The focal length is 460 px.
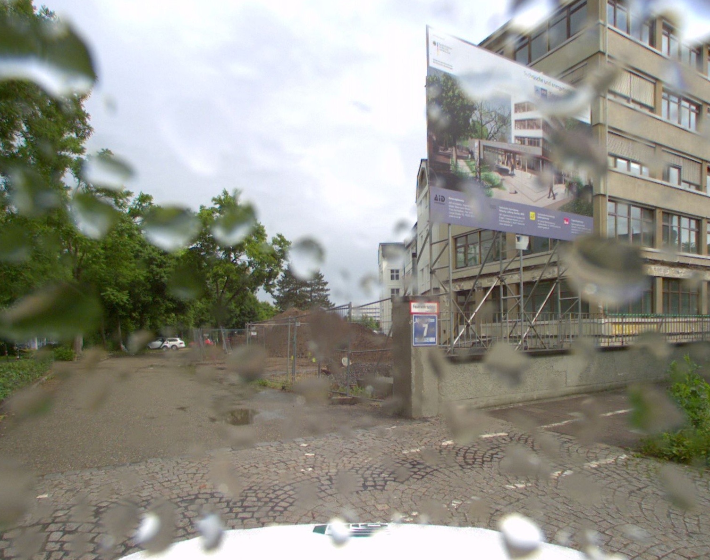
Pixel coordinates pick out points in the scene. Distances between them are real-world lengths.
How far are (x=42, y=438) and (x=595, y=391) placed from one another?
10162 mm

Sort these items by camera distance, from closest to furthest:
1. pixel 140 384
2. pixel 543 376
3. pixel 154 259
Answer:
pixel 543 376 → pixel 140 384 → pixel 154 259

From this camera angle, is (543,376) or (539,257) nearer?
(543,376)

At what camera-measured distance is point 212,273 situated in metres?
30.6

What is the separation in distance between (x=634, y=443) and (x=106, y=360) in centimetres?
2961

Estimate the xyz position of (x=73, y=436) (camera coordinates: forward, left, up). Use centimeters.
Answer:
(613, 399, -218)

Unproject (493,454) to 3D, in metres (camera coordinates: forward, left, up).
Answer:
(5.10, -1.60, -1.99)

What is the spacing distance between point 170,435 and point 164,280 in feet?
120

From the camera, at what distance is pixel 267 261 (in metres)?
31.2

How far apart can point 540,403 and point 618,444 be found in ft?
8.93

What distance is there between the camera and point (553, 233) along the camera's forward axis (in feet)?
34.2

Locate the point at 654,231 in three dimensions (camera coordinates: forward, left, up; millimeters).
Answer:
(29577, -18432, 2771)

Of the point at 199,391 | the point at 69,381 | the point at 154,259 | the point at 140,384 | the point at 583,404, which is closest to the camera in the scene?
the point at 583,404

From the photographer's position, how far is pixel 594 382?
985 centimetres

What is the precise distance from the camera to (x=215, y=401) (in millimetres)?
9396

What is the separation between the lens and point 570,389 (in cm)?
942

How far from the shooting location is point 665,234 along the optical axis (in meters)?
31.9

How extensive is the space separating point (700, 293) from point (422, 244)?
31616mm

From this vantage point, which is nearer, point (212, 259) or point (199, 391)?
point (199, 391)

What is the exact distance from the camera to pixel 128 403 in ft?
30.9

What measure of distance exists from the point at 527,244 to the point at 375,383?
172 inches

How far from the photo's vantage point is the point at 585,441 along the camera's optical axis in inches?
224

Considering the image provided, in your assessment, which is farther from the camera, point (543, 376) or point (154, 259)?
point (154, 259)
